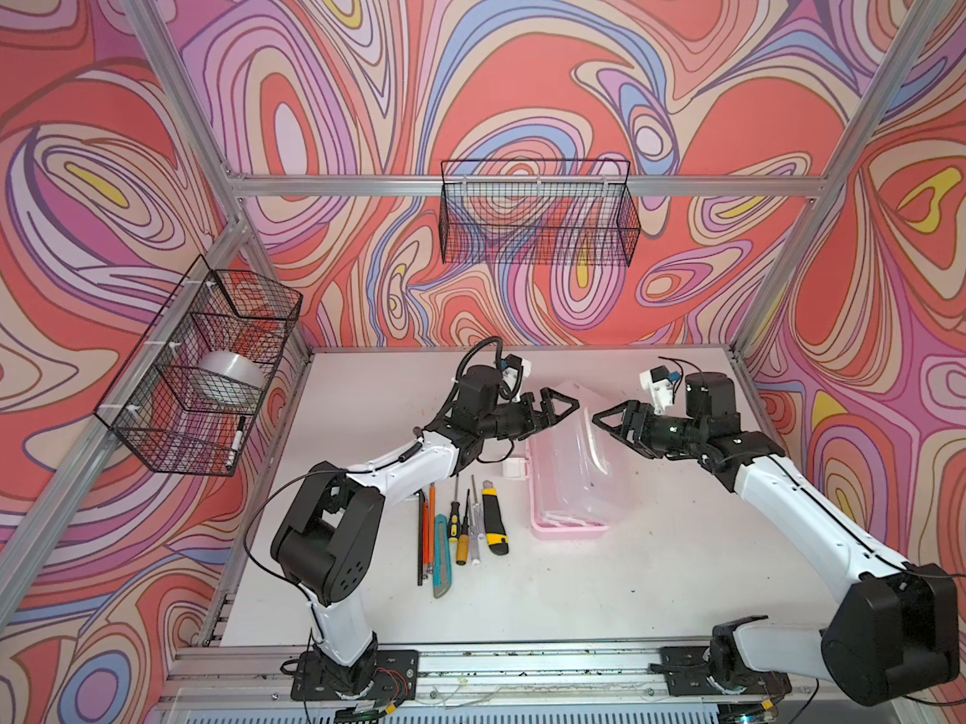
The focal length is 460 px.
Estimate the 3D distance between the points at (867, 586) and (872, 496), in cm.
52.9
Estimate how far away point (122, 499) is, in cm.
67.5
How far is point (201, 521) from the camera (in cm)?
85.1
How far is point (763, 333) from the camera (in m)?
1.19
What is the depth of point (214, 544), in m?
0.89
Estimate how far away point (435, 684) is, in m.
0.74
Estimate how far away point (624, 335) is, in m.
1.27
